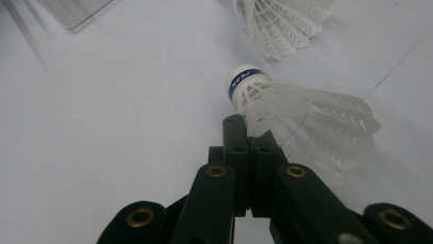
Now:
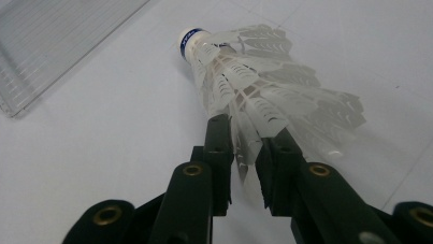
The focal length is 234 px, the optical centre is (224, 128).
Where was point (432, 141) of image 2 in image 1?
[418, 43]
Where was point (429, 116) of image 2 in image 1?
[418, 26]
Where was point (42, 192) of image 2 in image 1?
[96, 83]
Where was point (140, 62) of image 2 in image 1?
out of view
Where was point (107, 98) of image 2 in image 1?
[152, 16]
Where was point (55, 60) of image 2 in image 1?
out of view
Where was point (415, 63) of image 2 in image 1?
out of view
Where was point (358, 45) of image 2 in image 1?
out of view
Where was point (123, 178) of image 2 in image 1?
[164, 71]
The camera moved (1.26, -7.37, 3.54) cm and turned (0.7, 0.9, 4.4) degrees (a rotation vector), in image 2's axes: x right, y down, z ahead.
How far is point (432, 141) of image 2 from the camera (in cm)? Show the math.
Match in image 1: (418, 43)
Lens distortion: small
Without the rotation = (418, 43) rotated by (-0.7, -0.9, -4.4) degrees = (404, 33)
Disparity in y = 33 - 141 = -108 px
Pixels from centre = 33 - 128 = -95 px
Depth = (focal length * move down - pixels from centre * move ahead) / disparity = (234 * (-7.37) - (-95) * 3.54) / (-108) = (-1724.58 - (-336.3)) / (-108) = -1388.28 / (-108) = 12.9 cm
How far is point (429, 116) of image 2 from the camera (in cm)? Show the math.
Match in image 1: (418, 26)
Lens distortion: small
Without the rotation = (418, 26) rotated by (-0.7, -0.9, -4.4) degrees = (403, 16)
Disparity in y = 16 - 116 = -100 px
Pixels from centre = 16 - 128 = -112 px
Depth = (focal length * move down - pixels from centre * move ahead) / disparity = (234 * (-7.37) - (-112) * 3.54) / (-100) = (-1724.58 - (-396.48)) / (-100) = -1328.1 / (-100) = 13.3 cm
